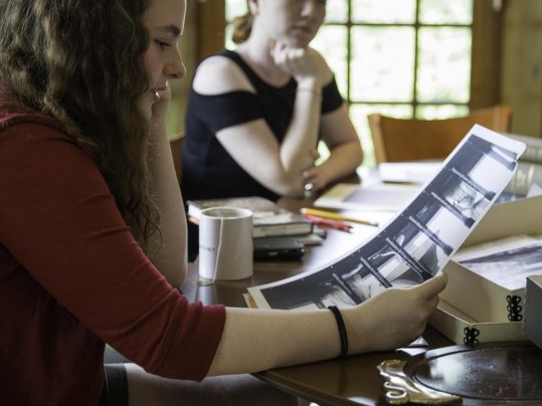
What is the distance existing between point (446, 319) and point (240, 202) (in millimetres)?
737

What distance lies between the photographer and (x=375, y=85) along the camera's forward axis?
4.25m

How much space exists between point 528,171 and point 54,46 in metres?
1.12

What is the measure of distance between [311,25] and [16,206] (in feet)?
4.92

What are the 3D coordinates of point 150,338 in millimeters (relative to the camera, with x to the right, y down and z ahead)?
(-128, 144, 1023)

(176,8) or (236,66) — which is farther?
(236,66)

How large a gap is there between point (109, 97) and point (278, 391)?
1.70 feet

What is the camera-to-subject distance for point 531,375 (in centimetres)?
94

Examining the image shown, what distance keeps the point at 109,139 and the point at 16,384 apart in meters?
0.30

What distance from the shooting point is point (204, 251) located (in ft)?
4.50

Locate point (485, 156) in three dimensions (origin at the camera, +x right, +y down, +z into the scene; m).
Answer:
(0.27, -0.06, 1.18)

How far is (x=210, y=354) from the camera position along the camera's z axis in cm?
104

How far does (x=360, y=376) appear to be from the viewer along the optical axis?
3.27ft

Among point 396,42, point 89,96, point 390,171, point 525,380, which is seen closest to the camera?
point 525,380

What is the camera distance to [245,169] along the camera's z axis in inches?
86.7

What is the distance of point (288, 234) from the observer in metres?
1.53

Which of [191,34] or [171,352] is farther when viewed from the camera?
[191,34]

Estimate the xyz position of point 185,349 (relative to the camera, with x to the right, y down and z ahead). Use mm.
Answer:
(-92, 159, 1035)

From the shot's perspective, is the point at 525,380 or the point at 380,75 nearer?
the point at 525,380

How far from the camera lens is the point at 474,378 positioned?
3.09 feet

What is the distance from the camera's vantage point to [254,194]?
2.18 meters

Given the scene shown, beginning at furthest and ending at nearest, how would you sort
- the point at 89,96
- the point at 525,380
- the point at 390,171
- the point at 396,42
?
the point at 396,42, the point at 390,171, the point at 89,96, the point at 525,380

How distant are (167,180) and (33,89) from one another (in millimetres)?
384
